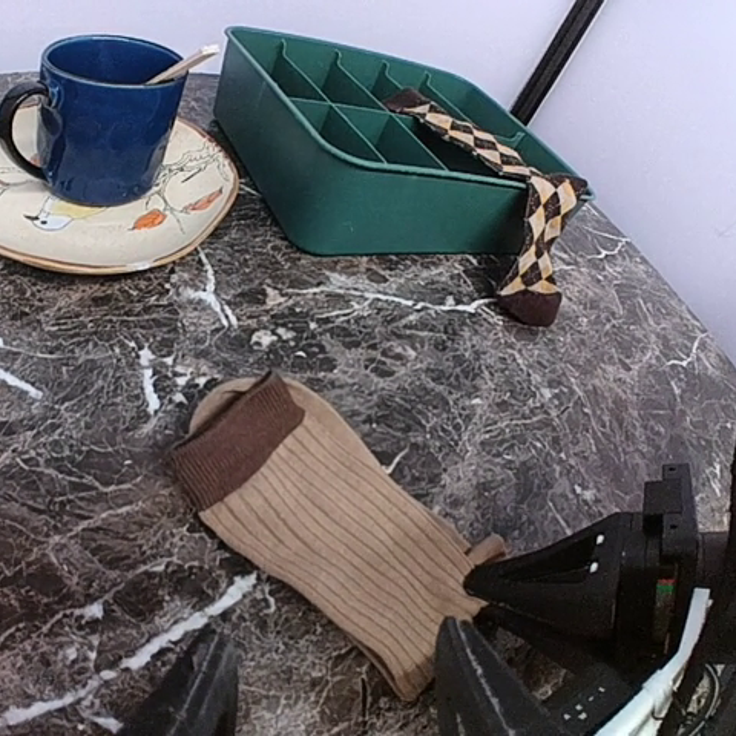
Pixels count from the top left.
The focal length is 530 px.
### After a vertical flip (top swapped with bottom), which half of the image would the brown cuff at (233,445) be in, left or right?
[A] left
[B] right
[A]

### Which side should I shove the brown cuff from, left or right, so it slides out of the frame across the closer side edge?
[A] right
[B] left
[A]

